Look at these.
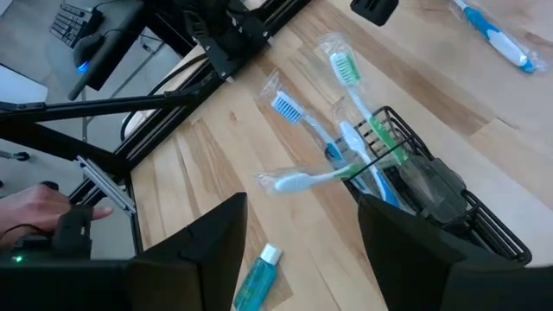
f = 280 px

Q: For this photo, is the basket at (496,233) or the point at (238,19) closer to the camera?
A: basket at (496,233)
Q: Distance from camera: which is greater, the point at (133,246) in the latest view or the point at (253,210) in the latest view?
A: point at (133,246) in the latest view
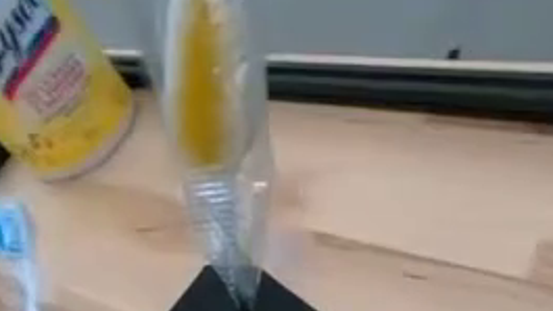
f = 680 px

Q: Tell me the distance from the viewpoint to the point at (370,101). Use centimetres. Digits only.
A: 44.8
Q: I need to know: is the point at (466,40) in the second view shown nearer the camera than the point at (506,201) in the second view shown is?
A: no
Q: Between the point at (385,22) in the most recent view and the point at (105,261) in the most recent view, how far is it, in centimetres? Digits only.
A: 164.0
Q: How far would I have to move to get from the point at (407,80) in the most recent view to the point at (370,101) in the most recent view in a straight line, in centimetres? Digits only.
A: 2.8
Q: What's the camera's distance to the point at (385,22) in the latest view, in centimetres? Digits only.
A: 197.3
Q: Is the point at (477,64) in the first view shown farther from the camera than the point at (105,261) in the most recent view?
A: no
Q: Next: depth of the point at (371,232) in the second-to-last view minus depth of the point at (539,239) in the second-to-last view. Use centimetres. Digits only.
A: -15.4
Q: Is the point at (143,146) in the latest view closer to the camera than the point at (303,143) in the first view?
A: no
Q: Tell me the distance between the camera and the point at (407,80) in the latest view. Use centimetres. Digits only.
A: 43.3
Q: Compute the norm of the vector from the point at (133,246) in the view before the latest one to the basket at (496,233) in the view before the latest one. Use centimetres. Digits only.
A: 53.9
